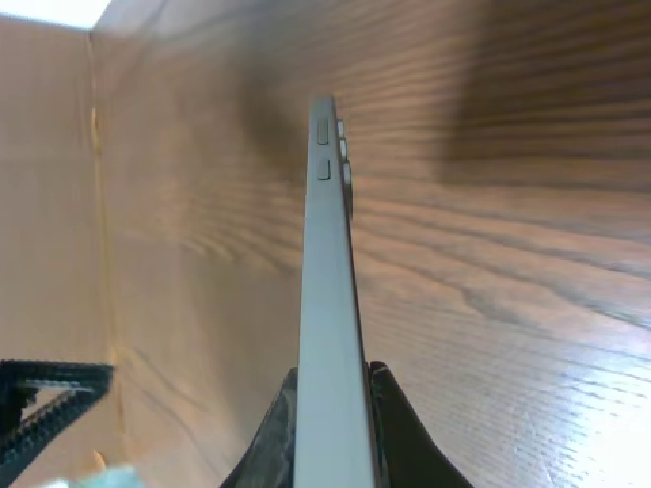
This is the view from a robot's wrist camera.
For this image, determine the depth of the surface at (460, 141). 20.6 cm
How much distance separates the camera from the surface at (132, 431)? 78.5 cm
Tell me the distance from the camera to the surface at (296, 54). 29.9 cm
